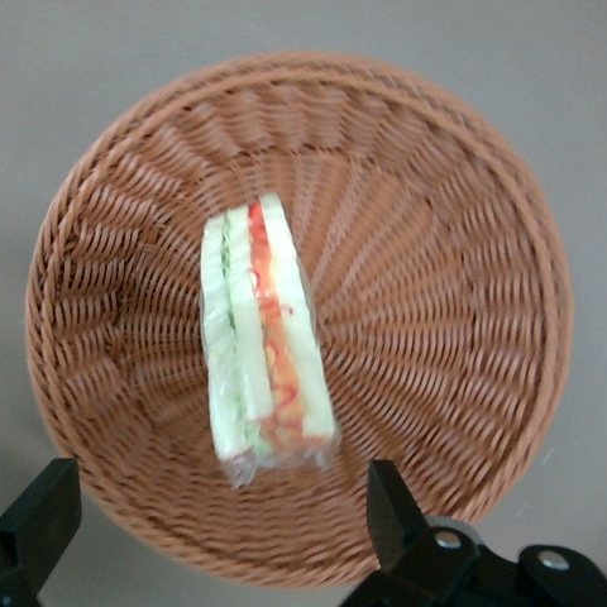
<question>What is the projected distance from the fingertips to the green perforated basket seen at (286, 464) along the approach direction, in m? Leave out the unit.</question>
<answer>not in view</answer>
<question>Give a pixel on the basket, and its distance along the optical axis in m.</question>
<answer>(450, 316), 0.300 meters</answer>
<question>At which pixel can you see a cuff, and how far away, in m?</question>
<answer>not visible</answer>
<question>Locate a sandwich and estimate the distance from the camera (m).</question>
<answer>(264, 342), 0.214 meters</answer>
